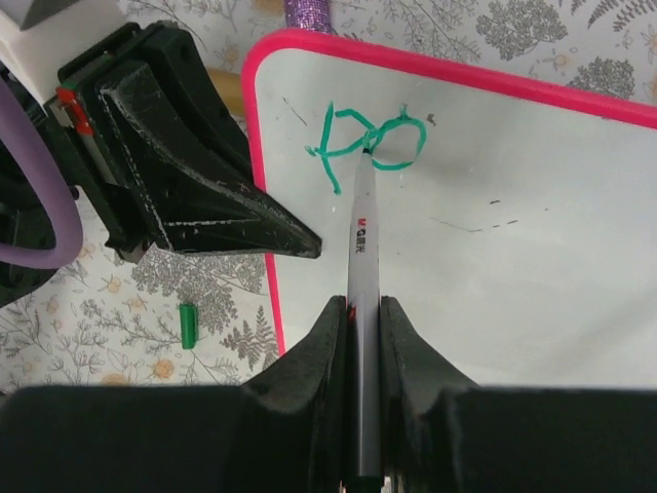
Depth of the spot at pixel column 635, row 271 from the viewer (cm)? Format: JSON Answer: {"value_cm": 19.1}
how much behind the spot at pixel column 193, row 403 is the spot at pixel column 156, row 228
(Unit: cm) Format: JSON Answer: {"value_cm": 20.2}
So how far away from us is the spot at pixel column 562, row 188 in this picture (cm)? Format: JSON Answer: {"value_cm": 17.4}
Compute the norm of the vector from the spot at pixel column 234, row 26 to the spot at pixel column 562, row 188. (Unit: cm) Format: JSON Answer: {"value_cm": 35.0}
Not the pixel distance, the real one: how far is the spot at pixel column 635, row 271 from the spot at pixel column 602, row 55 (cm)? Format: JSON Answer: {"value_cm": 25.5}
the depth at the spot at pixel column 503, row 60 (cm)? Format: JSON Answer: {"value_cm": 37.1}
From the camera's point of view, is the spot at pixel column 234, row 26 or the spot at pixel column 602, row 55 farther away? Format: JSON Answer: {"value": "spot at pixel column 234, row 26"}
